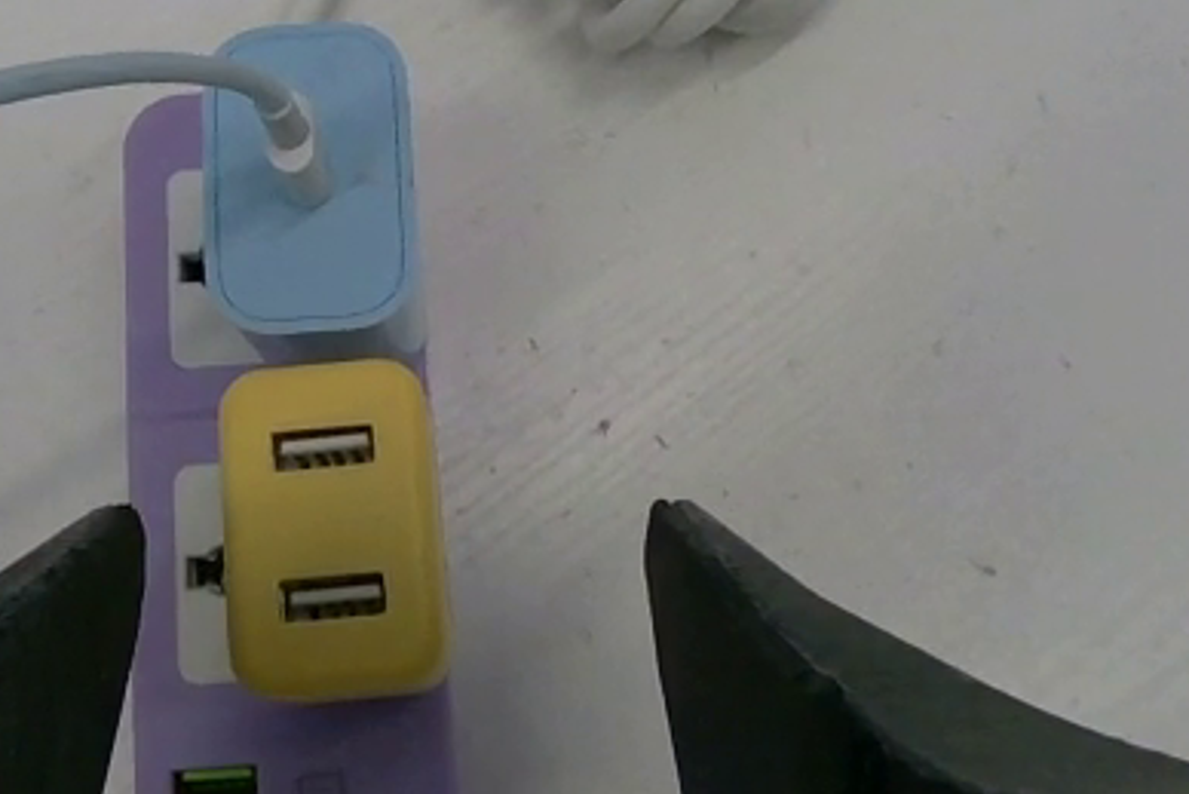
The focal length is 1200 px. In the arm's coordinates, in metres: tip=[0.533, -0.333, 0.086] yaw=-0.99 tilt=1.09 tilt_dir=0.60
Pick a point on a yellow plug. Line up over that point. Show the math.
Yellow plug: pixel (338, 608)
Where the gripper would land: (398, 522)
Error right in the image: about -0.007 m
Error up in the image: about -0.011 m
Image right, in the arm's axes = (cos(yaw), sin(yaw)) = (cos(-0.99), sin(-0.99)) = (0.549, -0.836)
Image up, in the arm's axes = (-sin(yaw), cos(yaw)) = (0.836, 0.549)
Move = error right * image right + error up * image up = -0.007 * (0.549, -0.836) + (-0.011) * (0.836, 0.549) = (-0.013, 0.000) m
Goal = tip + move = (0.533, -0.333) + (-0.013, 0.000) = (0.520, -0.333) m
Length of the move = sqrt((-0.013)^2 + 0.000^2) = 0.013 m
Already lined up (within 0.02 m)? 0.013 < 0.02, so yes
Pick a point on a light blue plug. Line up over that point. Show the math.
Light blue plug: pixel (317, 283)
Where the gripper would land: (398, 522)
Error right in the image: about -0.010 m
Error up in the image: about 0.030 m
Image right, in the arm's axes = (cos(yaw), sin(yaw)) = (cos(-0.99), sin(-0.99)) = (0.549, -0.836)
Image up, in the arm's axes = (-sin(yaw), cos(yaw)) = (0.836, 0.549)
Move = error right * image right + error up * image up = -0.010 * (0.549, -0.836) + 0.030 * (0.836, 0.549) = (0.020, 0.025) m
Goal = tip + move = (0.533, -0.333) + (0.020, 0.025) = (0.553, -0.308) m
Length of the move = sqrt(0.020^2 + 0.025^2) = 0.032 m
Already lined up (within 0.02 m)? 0.032 >= 0.02, so no
